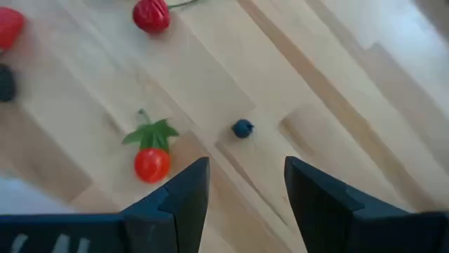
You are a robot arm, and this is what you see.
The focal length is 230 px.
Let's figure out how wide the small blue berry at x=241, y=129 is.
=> Around 1.5 cm.
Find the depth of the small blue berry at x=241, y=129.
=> Around 17.7 cm.
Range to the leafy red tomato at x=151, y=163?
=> Around 15.8 cm.
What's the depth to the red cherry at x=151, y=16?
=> Around 15.9 cm.
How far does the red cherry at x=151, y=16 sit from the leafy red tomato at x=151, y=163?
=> Around 10.3 cm.
